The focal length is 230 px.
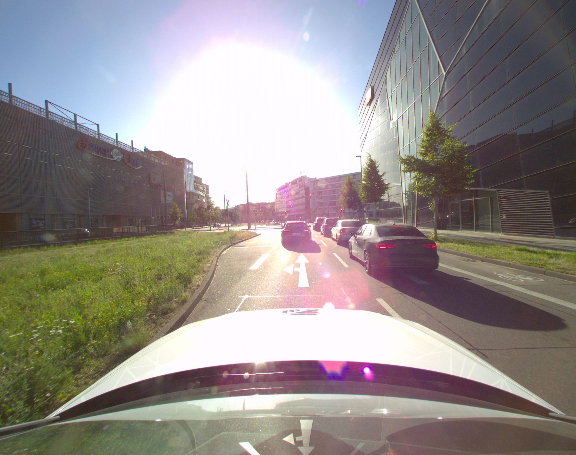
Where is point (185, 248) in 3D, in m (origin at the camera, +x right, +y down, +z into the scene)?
(-5.01, 1.04, 11.56)

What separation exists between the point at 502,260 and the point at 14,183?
6067 cm

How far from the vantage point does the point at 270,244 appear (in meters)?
14.0

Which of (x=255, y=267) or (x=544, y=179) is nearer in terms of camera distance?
(x=255, y=267)

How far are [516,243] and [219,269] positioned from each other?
40.0ft

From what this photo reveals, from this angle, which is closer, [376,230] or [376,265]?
[376,265]

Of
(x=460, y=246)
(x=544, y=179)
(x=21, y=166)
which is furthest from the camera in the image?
(x=21, y=166)

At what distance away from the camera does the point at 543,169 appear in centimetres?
1048

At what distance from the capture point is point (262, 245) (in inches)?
542

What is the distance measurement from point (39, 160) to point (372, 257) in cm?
6853

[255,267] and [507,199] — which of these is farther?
[507,199]

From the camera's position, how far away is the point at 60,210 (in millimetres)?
45904

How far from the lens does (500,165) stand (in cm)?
1278

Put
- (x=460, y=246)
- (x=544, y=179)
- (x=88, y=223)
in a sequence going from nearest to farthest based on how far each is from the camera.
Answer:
(x=460, y=246), (x=544, y=179), (x=88, y=223)

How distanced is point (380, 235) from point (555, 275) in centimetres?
434

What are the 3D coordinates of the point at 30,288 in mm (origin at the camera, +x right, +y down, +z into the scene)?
(-5847, 1352, 5511)

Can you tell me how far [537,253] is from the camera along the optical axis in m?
7.23

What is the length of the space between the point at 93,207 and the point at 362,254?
6515 centimetres

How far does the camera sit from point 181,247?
40.1 feet

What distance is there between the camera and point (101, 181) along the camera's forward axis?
181 ft

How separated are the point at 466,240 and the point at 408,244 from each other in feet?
26.6

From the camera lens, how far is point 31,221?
4127 cm

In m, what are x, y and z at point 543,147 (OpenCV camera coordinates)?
(12.23, -3.78, 10.41)
